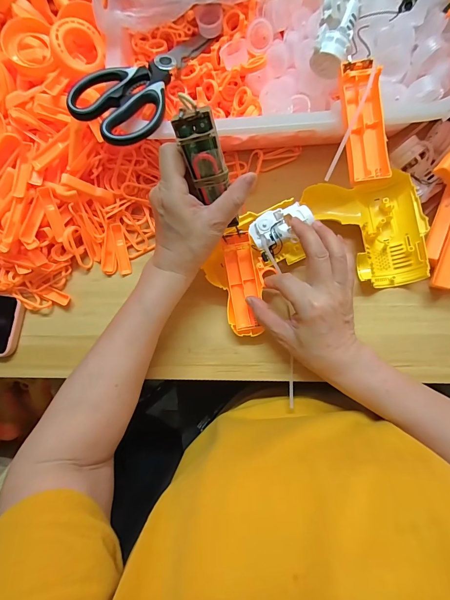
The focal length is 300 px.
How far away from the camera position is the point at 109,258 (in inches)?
15.12

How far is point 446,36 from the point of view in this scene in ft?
0.944

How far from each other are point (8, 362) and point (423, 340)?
0.501 m

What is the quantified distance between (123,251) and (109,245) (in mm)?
19

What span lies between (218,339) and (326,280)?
149 mm

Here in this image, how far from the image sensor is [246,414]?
360 mm

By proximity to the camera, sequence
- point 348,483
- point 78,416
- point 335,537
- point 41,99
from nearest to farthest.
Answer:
point 335,537, point 348,483, point 78,416, point 41,99

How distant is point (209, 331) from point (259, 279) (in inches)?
3.58

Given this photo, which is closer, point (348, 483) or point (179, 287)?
point (348, 483)

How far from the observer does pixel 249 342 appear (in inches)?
14.28

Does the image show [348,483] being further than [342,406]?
No

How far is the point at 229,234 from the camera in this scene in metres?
0.347

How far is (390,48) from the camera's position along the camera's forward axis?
0.291 m

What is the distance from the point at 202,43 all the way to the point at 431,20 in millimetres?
232

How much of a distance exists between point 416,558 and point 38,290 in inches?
17.23

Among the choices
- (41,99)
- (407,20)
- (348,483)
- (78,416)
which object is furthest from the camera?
(41,99)

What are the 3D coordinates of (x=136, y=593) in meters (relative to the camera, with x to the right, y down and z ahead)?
(-0.049, 0.162, 0.167)

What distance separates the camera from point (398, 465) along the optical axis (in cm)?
22.8

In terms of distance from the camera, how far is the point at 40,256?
361 millimetres

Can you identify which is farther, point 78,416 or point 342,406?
point 342,406

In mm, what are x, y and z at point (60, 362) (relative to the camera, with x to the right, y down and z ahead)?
(-215, 82, 398)

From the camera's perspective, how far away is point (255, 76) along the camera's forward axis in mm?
328

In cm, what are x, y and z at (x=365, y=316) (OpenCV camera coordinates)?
(16.5, 1.9, 35.7)
